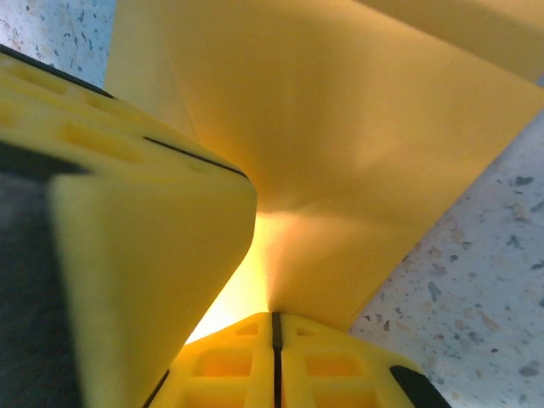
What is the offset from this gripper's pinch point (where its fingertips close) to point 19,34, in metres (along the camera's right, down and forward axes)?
(-0.085, -0.092, 0.016)

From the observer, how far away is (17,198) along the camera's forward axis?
2.5cm

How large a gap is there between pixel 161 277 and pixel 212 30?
0.202 feet

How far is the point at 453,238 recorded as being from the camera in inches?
2.63

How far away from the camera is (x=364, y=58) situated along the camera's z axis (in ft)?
0.205

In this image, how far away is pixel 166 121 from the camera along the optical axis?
0.299 ft

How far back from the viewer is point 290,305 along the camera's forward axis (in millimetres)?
88

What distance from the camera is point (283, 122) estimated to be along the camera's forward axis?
73 millimetres

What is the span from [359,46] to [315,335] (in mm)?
61

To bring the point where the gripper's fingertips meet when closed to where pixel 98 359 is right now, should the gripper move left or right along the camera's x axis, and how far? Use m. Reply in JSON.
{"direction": "left", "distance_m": 0.020}

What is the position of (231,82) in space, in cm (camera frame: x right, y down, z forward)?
(-1.0, -2.9, 7.8)

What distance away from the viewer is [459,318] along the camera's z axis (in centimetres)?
7.1

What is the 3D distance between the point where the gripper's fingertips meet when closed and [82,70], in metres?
0.097

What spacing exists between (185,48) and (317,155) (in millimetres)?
43

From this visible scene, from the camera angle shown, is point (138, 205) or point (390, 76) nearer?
point (138, 205)

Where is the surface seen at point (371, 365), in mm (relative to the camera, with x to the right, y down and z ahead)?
(19, 30, 62)

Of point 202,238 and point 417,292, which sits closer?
point 202,238

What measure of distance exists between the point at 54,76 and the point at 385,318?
8.7cm

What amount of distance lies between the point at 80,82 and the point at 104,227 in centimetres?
5.6

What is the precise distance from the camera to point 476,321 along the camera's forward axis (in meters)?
0.069

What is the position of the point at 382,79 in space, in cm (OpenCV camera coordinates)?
(2.1, -2.4, 6.2)

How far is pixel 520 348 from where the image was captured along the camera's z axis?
2.63 inches

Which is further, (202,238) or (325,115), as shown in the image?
(325,115)
